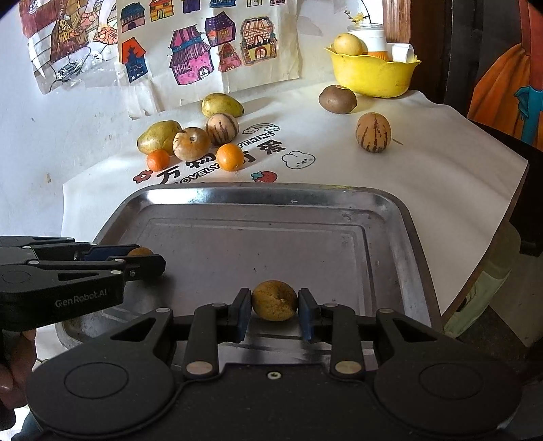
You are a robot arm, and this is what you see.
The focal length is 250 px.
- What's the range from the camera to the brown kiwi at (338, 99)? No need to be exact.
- 37 centimeters
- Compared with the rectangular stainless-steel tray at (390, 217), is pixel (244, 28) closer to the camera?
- no
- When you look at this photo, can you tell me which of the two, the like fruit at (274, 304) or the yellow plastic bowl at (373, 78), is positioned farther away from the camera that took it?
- the yellow plastic bowl
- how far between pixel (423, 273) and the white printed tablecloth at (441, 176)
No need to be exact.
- 17 centimeters
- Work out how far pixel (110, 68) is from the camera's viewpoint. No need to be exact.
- 29 centimeters
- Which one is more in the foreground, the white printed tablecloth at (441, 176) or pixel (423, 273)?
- pixel (423, 273)
